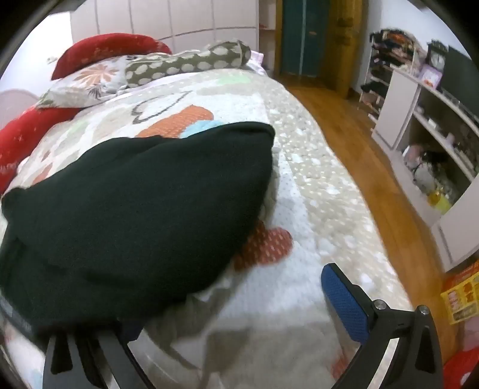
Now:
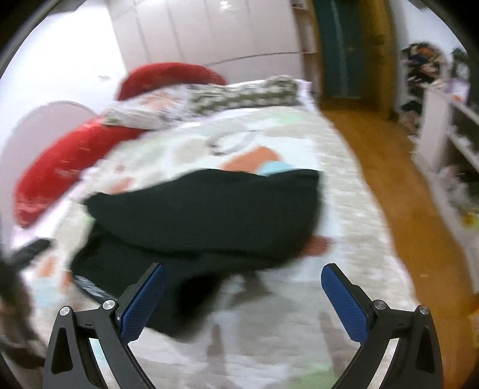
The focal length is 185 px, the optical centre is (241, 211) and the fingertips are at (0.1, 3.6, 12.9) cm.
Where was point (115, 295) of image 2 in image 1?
[26, 314]
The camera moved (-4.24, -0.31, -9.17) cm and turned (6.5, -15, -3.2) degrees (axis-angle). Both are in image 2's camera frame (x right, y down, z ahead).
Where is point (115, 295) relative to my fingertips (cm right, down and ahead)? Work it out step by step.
Same point in image 1: (26, 314)
Lens distortion: too large to triangulate
Depth ≈ 20.5 cm
Right of the camera ≈ -18.6 cm
Down from the camera ≈ 12.4 cm
From the fingertips = (right, down, depth) - fingertips = (-18.6, 12.4, 20.5) - (0.1, 3.6, 12.9) = (-18.7, 8.8, 7.6) cm
Between the fingers? no
